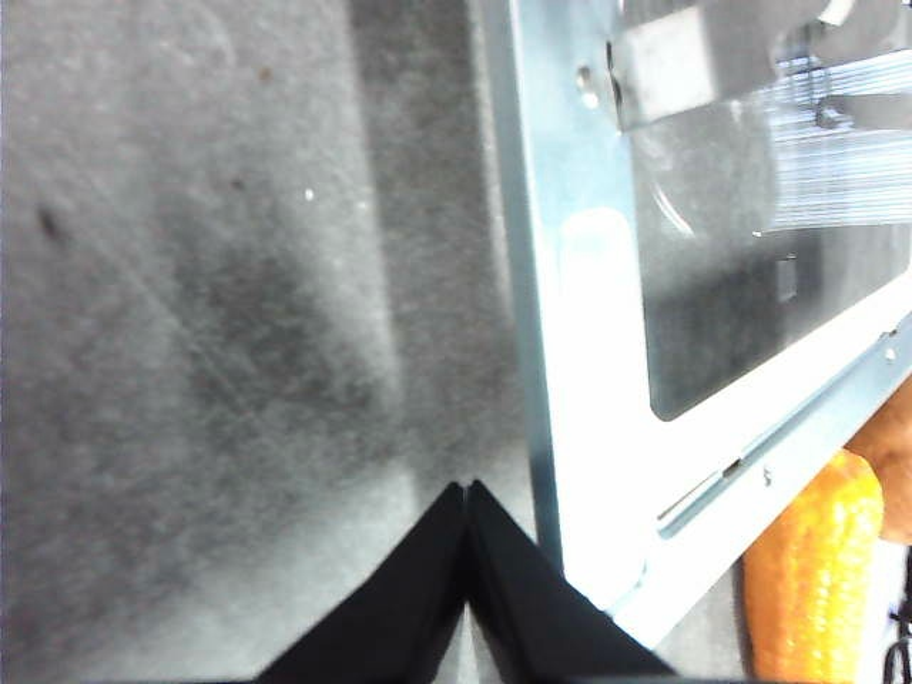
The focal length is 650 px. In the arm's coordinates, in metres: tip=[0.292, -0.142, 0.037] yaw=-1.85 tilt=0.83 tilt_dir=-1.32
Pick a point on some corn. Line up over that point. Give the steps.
Corn: pixel (808, 563)
Going straight down, the gripper lands at: (472, 498)
Gap right in the picture ≈ 0.171 m
Gap up in the picture ≈ -0.050 m
Picture right, in the arm's axes = (cos(yaw), sin(yaw)) = (cos(-1.85), sin(-1.85)) = (-0.276, -0.961)
Picture up, in the arm's axes = (-sin(yaw), cos(yaw)) = (0.961, -0.276)
Move = gap right · picture right + gap up · picture up = 0.171 · (-0.276, -0.961) + (-0.050) · (0.961, -0.276) = (-0.095, -0.151) m
New position = tip + move = (0.292, -0.142) + (-0.095, -0.151) = (0.197, -0.293) m
Distance to move = √((-0.095)² + (-0.151)²) = 0.178 m
Lined up before the move (within 0.02 m)? 0.178 ≥ 0.02, so no
